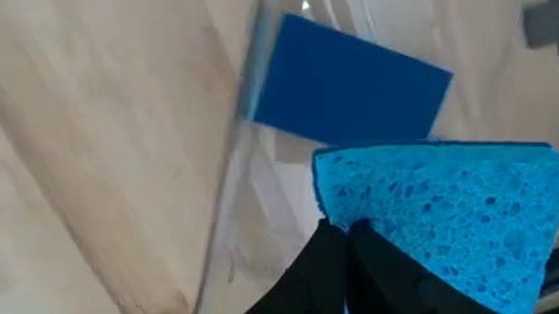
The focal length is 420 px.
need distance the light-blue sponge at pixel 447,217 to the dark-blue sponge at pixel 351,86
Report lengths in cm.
about 15.0 cm

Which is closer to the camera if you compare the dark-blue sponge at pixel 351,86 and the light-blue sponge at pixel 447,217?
the light-blue sponge

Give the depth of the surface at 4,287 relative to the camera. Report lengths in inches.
about 11.3 in

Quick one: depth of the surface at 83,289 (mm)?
about 289 mm

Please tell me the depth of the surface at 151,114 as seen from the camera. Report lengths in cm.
about 25.8 cm

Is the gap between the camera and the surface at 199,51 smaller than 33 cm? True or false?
true

